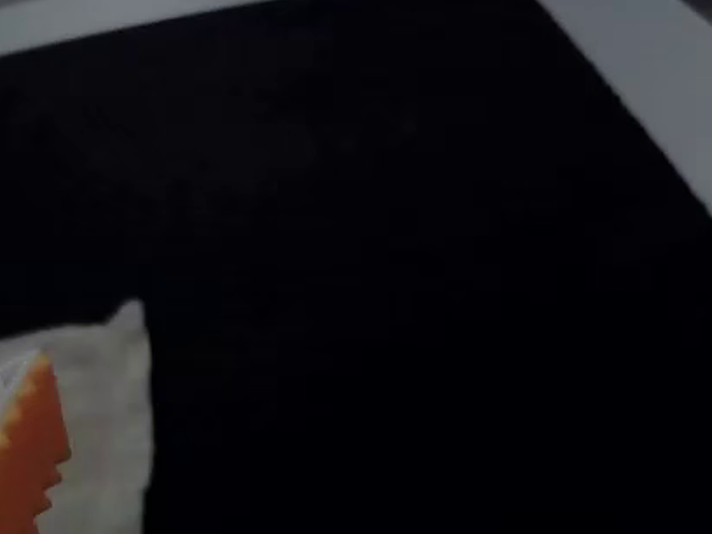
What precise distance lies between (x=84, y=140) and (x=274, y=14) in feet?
0.85

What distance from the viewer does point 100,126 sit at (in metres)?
0.68

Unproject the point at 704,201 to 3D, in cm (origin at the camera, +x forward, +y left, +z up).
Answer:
(50.4, -19.2, 3.5)

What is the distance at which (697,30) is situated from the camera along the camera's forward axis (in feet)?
2.37

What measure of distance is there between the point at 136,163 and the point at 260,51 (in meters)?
0.19

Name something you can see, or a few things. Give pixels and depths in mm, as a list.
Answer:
- towel (98, 445): 388 mm

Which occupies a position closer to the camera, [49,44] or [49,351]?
[49,351]

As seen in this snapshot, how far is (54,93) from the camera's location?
757 mm

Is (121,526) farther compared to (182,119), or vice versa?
(182,119)

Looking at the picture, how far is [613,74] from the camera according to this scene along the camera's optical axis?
663mm

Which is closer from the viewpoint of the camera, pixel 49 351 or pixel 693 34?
pixel 49 351

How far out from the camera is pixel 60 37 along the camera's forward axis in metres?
0.94

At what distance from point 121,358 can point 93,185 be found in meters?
0.20

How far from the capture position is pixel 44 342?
0.45 meters

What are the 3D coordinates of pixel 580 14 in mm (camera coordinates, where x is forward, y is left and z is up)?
(782, -190, 215)

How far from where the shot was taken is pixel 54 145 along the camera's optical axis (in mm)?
663

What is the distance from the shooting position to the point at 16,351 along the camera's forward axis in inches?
17.73

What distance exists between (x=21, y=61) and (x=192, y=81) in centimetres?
23.6
